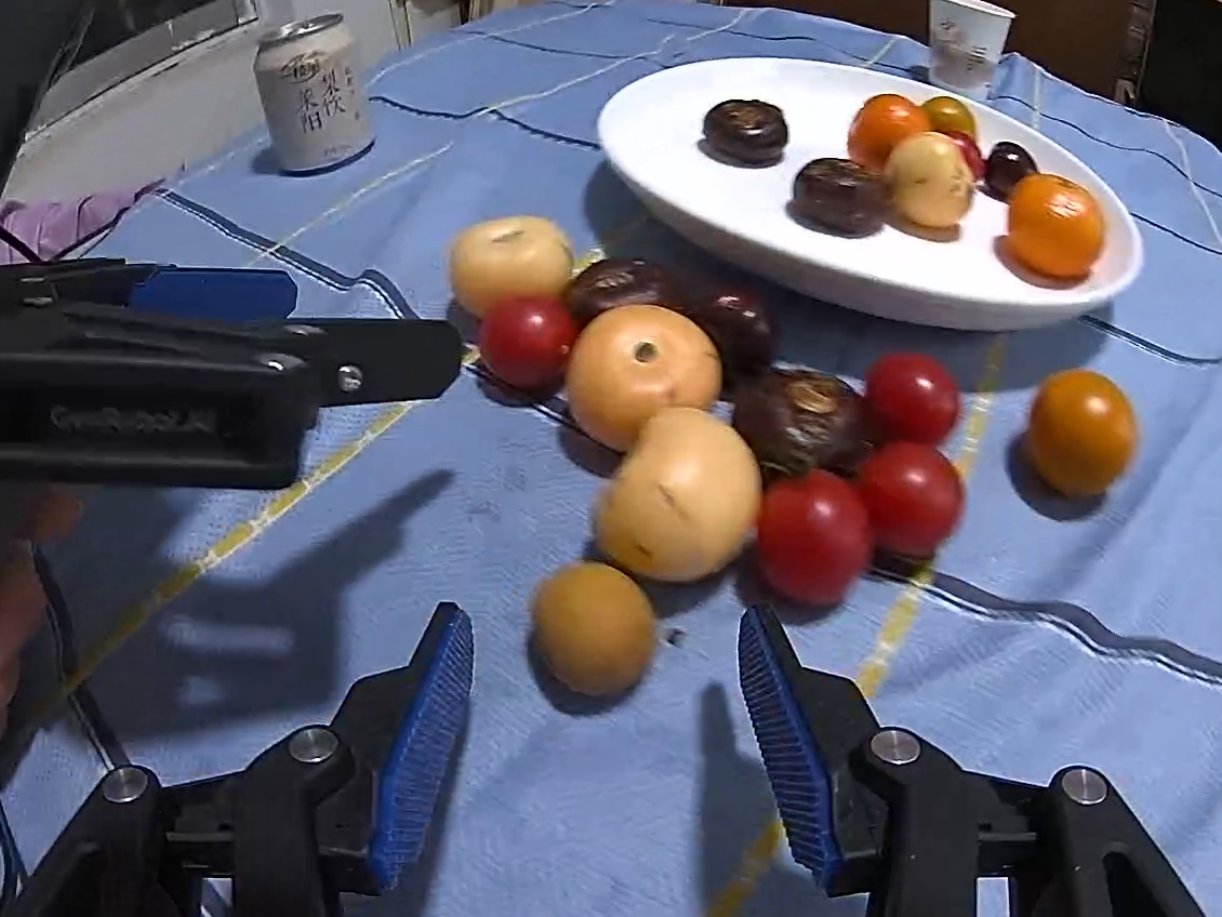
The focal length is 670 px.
(1) What's the range from the camera to the orange near <1051, 213>?
[A] 13 centimeters
[B] 21 centimeters
Solution: [B] 21 centimeters
(2) is the small brown-yellow fruit near <595, 628> thinner than 4.4 centimeters across
[A] Yes
[B] No
Solution: [A] Yes
